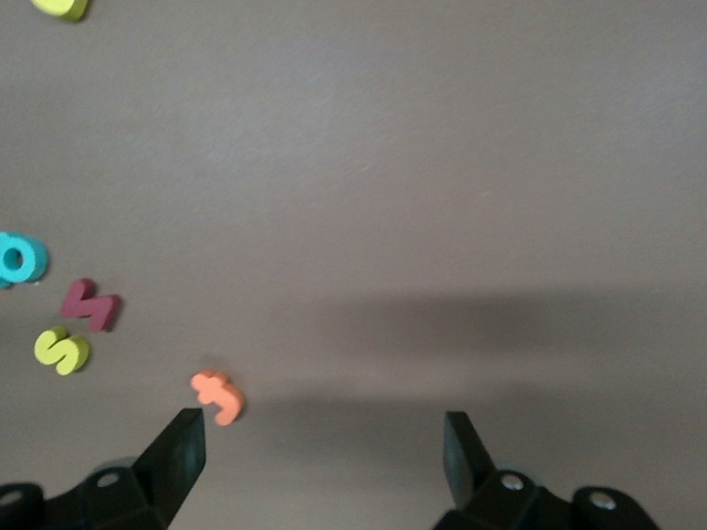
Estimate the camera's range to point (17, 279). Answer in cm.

22.6 centimeters

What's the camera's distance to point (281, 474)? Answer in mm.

238 millimeters

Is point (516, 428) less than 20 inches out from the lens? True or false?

true

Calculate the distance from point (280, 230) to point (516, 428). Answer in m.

0.164 meters

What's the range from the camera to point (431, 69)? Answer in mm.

209 millimeters

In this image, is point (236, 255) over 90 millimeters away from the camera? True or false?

true

